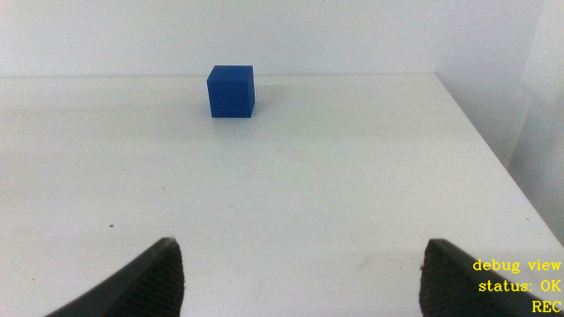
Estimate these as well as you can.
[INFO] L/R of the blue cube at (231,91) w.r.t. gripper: left
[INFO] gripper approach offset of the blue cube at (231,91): 39.4 centimetres
